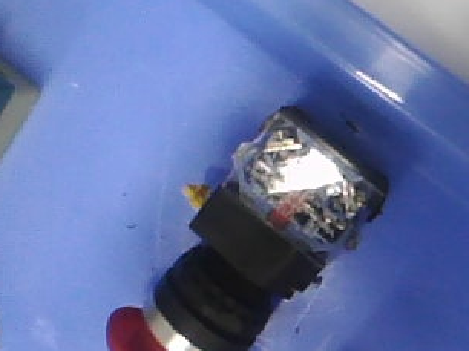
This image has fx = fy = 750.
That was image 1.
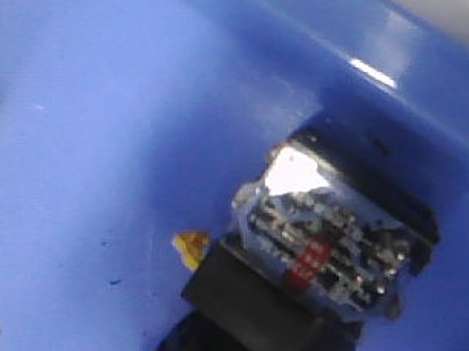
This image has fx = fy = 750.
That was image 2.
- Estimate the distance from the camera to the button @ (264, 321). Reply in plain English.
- Along the camera's viewing axis, the button @ (264, 321) is 14.4 cm out.
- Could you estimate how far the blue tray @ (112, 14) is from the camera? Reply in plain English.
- Judging by eye, the blue tray @ (112, 14) is 17.8 cm from the camera.
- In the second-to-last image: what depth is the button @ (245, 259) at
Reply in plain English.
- The camera depth at the button @ (245, 259) is 18.4 cm.
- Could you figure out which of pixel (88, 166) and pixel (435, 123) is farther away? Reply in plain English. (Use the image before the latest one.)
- Of pixel (88, 166) and pixel (435, 123), the camera is farther from pixel (88, 166).
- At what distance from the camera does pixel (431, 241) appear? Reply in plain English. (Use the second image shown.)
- The camera's distance to pixel (431, 241) comes out to 13.7 cm.
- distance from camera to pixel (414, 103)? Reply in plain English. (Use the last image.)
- The z-distance from the camera to pixel (414, 103) is 13.7 cm.
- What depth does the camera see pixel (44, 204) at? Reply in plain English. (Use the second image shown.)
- The camera's distance to pixel (44, 204) comes out to 19.1 cm.
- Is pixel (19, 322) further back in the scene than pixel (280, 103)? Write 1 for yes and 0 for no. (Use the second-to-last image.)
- 1
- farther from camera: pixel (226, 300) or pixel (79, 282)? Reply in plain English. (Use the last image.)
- For pixel (226, 300) versus pixel (79, 282), the deeper object is pixel (79, 282).
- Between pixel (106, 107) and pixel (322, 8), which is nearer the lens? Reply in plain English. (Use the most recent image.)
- Between pixel (322, 8) and pixel (106, 107), the one that comes first in depth is pixel (322, 8).
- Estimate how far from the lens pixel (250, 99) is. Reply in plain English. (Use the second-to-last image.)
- The depth of pixel (250, 99) is 21.4 cm.
